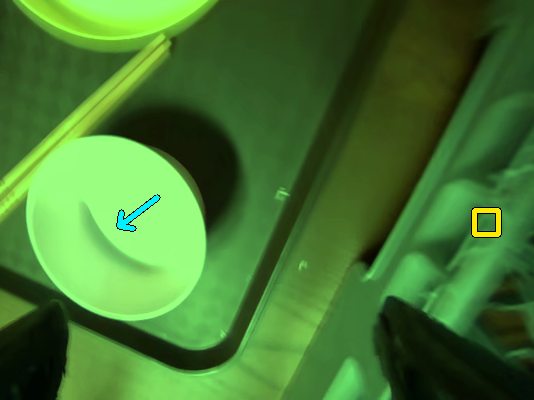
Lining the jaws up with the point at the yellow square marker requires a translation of 11 cm right and 0 cm up.
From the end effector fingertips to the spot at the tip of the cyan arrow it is 19 cm.
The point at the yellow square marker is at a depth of 15 cm.
